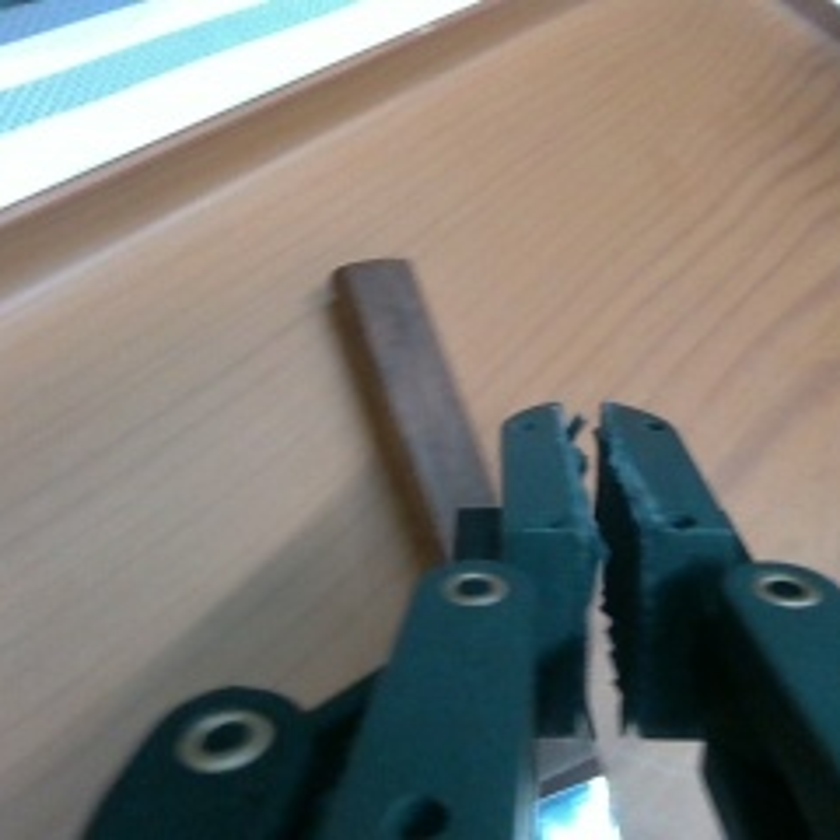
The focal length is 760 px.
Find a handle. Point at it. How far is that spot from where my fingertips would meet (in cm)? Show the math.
Where the fingertips would meet: at (579, 470), depth ~ 11.4 cm
Handle: at (397, 369), depth ~ 14.0 cm
Ahead = object depth - fingertip depth = 14.0 - 11.4 = 2.6 cm
Right of the fingertips ~ -3.1 cm
Down from the fingertips ~ -1.7 cm
Distance = sqrt(ahead**2 + right**2 + down**2) = sqrt(2.6**2 + (-3.1)**2 + (-1.7)**2) = 4.4 cm
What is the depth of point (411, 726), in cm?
5.3
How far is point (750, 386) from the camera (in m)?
0.18
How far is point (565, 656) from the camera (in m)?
0.07
